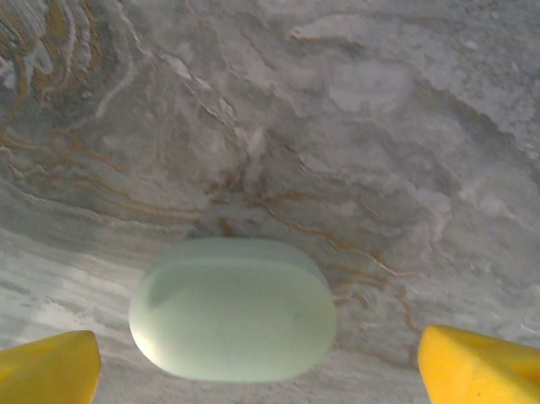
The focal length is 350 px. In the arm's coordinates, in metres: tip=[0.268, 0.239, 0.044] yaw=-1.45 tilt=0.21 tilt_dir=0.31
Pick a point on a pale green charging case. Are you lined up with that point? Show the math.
Pale green charging case: at (233, 311)
Going straight down, the gripper lands at: (260, 327)
Offset right in the picture ≈ -0.007 m
Offset up in the picture ≈ 0.005 m
Picture right, in the arm's axes = (cos(yaw), sin(yaw)) = (cos(-1.45), sin(-1.45)) = (0.121, -0.993)
Picture up, in the arm's axes = (-sin(yaw), cos(yaw)) = (0.993, 0.121)
Move = offset right × picture right + offset up × picture up = -0.007 × (0.121, -0.993) + 0.005 × (0.993, 0.121) = (0.004, 0.008) m
New position = tip + move = (0.268, 0.239) + (0.004, 0.008) = (0.272, 0.247) m
Length of the move = √(0.004² + 0.008²) = 0.009 m
Lined up (within 0.02 m)? 0.009 < 0.02, so yes
